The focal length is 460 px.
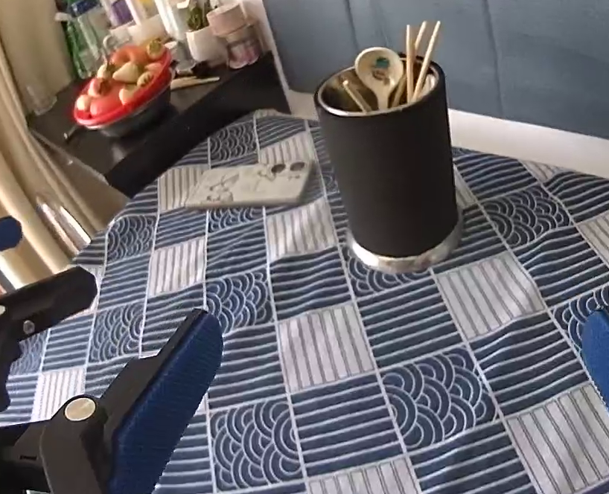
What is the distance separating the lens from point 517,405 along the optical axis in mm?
288

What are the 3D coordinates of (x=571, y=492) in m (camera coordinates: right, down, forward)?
(0.160, 0.168, 0.230)

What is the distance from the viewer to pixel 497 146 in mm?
501

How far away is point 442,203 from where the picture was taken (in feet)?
1.24

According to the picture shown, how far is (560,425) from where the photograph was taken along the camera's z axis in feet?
0.87

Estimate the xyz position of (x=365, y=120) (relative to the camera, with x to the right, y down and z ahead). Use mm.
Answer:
(42, -89, 313)

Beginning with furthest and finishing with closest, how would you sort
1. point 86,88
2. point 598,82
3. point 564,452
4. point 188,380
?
point 86,88 > point 598,82 > point 564,452 > point 188,380

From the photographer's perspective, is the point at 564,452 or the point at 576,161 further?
the point at 576,161

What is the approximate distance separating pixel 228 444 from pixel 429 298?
208 millimetres

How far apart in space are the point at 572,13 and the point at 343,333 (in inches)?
14.97

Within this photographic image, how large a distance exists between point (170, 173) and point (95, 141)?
0.17 m

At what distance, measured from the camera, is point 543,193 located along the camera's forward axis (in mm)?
418

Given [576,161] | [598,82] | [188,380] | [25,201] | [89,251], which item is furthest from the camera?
[25,201]

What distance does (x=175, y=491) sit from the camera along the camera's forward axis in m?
0.32

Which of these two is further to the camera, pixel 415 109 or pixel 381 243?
pixel 381 243

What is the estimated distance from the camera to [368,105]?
1.288ft

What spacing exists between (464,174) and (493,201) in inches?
2.20

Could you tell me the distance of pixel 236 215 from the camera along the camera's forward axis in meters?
0.54

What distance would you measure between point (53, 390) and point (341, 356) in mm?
313

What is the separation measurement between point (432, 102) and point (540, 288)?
0.18m

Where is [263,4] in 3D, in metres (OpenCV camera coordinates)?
(-0.078, -0.375, 0.651)

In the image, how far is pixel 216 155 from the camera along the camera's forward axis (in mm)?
641
